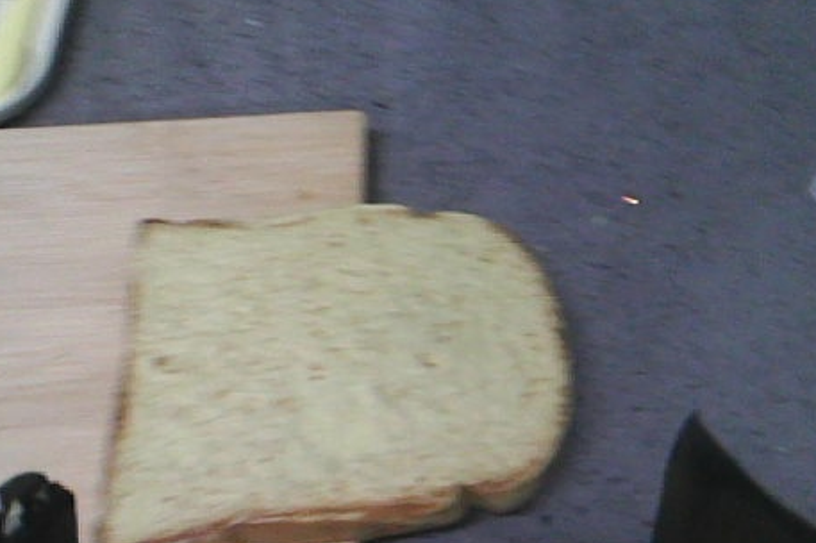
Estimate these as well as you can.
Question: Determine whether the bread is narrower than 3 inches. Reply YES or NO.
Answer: NO

